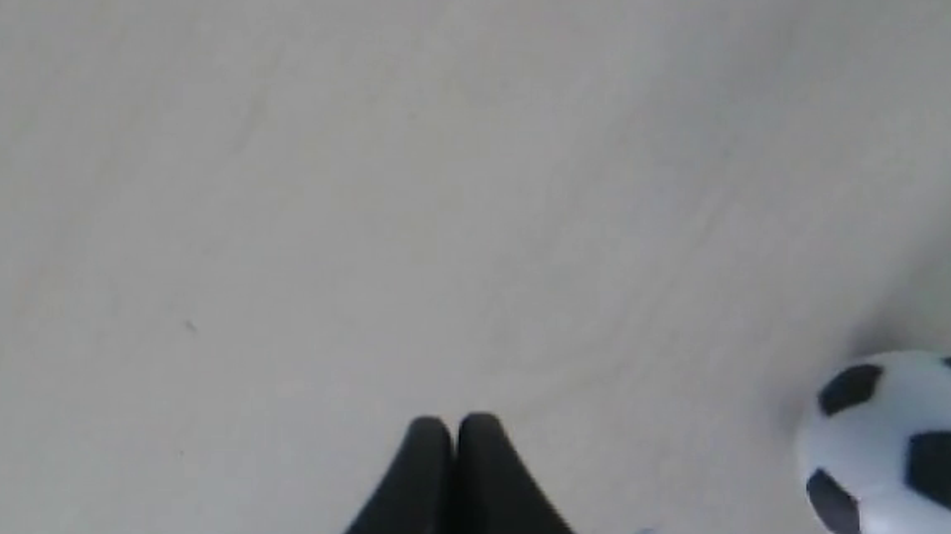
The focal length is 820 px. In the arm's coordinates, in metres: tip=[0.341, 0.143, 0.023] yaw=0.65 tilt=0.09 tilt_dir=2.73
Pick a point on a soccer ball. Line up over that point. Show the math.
Soccer ball: pixel (905, 468)
Where the gripper would land: (463, 385)
Gap right in the picture: about 0.063 m
Gap up in the picture: about 0.005 m (measured in the arm's xy plane; from this camera angle, the point appears below the landing spot)
Picture right, in the arm's axes = (cos(yaw), sin(yaw)) = (cos(0.65), sin(0.65)) = (0.796, 0.605)
Picture up, in the arm's axes = (-sin(yaw), cos(yaw)) = (-0.605, 0.796)
Move = gap right * picture right + gap up * picture up = 0.063 * (0.796, 0.605) + 0.005 * (-0.605, 0.796) = (0.047, 0.042) m
New position = tip + move = (0.341, 0.143) + (0.047, 0.042) = (0.388, 0.185) m
Length of the move = sqrt(0.047^2 + 0.042^2) = 0.063 m
Lined up before moving (within 0.02 m)? 0.063 >= 0.02, so no
